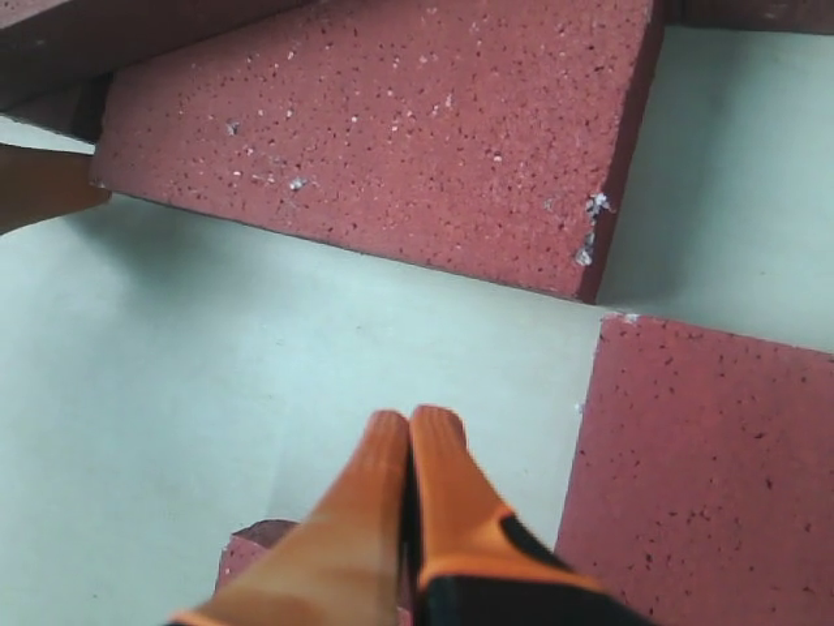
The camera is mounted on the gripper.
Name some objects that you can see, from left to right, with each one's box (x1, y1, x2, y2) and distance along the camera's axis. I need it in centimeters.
red speckled block: [0, 0, 300, 111]; 27.4 cm
red speckled block: [3, 76, 111, 143]; 31.7 cm
red speckled block: [94, 0, 662, 300]; 23.5 cm
red speckled block: [215, 519, 412, 626]; 25.6 cm
red speckled block: [558, 317, 834, 626]; 20.0 cm

